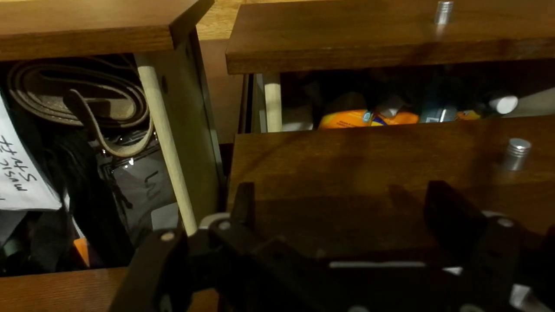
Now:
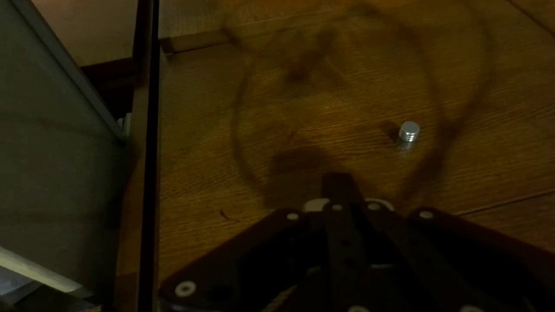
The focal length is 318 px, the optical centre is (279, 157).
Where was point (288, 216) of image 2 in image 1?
on the gripper
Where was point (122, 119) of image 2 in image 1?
[226, 177]
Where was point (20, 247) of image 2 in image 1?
[195, 217]
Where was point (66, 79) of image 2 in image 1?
[211, 148]
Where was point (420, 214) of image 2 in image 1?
on the gripper
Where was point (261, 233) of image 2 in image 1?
on the gripper
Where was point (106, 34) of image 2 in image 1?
[220, 128]
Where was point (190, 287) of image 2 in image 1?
on the gripper
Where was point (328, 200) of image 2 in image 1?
on the gripper
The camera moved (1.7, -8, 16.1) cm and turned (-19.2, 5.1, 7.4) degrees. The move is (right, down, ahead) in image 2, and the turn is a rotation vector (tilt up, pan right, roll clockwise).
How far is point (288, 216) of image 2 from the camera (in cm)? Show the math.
Same point in image 1: it moves with the camera, so can't triangulate
Estimated depth ≈ 11.9 cm
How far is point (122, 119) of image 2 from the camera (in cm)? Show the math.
Same point in image 1: (226, 177)
Lens distortion: small
With the camera's turn undone = (226, 177) rotated by (19.2, -5.1, -7.4) degrees = (190, 77)
Parallax in x = 190 - 122 = 68 px
Pixels from centre = 190 - 279 = -89 px
Depth = (focal length · move right - pixels from centre · move ahead) / parallax = (318 · 1.7 - (-89) · 16.1) / 68 = (540.6 - (-1432.9)) / 68 = 1973.5 / 68 = 29.0 cm
